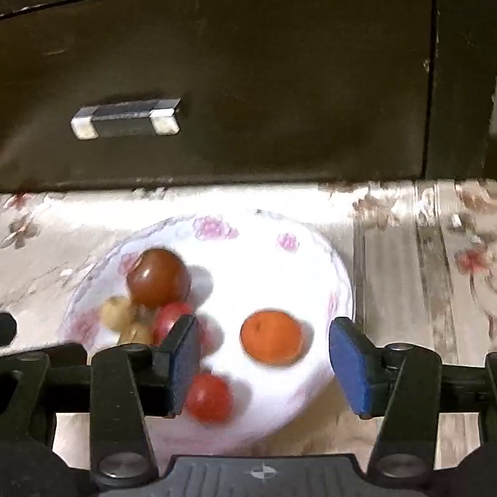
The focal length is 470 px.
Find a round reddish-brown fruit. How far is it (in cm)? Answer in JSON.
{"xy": [159, 276], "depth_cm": 28.1}
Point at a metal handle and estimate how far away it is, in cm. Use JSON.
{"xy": [144, 118], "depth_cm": 33.1}
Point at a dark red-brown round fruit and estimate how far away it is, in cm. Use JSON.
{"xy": [208, 399], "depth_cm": 22.5}
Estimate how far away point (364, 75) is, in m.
0.302
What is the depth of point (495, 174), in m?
0.744
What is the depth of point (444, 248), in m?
0.310
